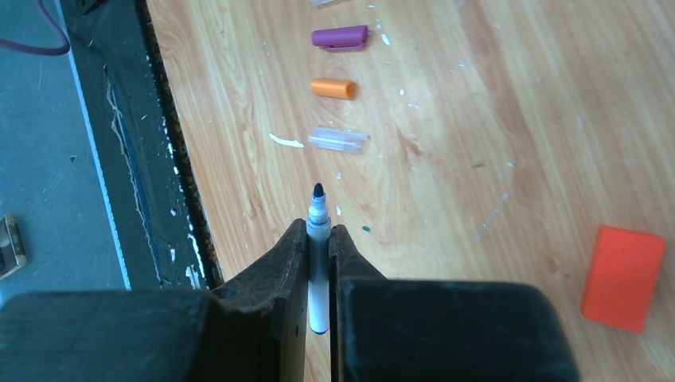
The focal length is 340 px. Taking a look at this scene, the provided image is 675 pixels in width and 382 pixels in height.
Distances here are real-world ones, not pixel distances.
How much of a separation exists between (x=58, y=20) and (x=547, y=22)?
51.4 centimetres

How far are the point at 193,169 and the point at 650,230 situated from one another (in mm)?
341

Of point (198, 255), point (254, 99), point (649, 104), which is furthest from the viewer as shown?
point (198, 255)

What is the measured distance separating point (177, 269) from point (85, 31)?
29.2 cm

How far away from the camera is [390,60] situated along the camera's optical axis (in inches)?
9.13

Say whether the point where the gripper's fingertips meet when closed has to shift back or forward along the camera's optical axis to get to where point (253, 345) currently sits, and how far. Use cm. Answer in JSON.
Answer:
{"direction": "back", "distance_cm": 9.7}

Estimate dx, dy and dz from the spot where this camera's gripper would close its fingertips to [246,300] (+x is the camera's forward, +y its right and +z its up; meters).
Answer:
(-0.080, -0.012, -0.005)

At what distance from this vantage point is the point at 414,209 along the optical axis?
0.761ft

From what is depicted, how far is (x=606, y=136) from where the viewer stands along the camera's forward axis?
0.182m

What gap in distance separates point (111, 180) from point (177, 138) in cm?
11.4

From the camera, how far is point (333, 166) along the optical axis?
0.258 m

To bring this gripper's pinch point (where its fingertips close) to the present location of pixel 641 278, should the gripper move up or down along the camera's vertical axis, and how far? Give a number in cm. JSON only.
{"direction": "down", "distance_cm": 2.7}

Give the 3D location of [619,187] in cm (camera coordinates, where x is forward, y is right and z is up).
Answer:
(18.0, 15.3, 0.1)

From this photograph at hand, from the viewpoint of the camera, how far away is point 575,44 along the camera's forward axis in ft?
0.606

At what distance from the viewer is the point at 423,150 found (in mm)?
226

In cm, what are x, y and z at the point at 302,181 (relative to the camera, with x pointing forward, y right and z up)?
(27.1, -2.5, 0.6)

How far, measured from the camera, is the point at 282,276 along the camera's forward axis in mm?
87

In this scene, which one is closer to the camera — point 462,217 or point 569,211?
point 569,211

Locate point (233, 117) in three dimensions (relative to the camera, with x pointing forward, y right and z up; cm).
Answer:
(29.9, -8.8, 6.3)

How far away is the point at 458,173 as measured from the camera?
0.217m

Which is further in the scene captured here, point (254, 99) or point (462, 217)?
point (254, 99)

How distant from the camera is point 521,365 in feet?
0.096

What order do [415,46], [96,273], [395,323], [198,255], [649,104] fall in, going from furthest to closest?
1. [96,273]
2. [198,255]
3. [415,46]
4. [649,104]
5. [395,323]

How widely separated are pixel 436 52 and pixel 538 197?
10.9cm

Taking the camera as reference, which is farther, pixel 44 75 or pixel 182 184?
pixel 44 75

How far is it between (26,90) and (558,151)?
2.010 feet

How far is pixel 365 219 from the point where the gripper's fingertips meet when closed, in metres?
0.104
